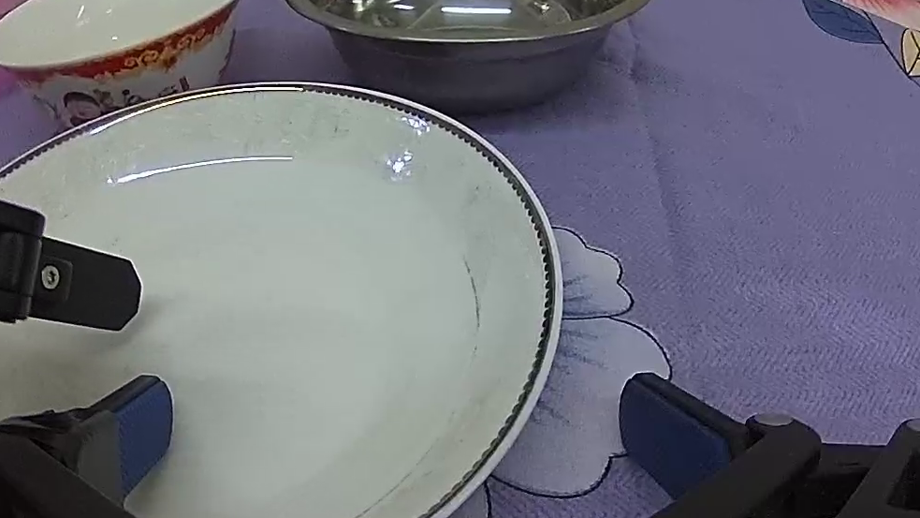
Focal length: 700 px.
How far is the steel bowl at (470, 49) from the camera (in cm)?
23.5
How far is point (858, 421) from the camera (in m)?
0.135
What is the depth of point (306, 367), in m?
0.162
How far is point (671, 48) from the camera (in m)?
0.295
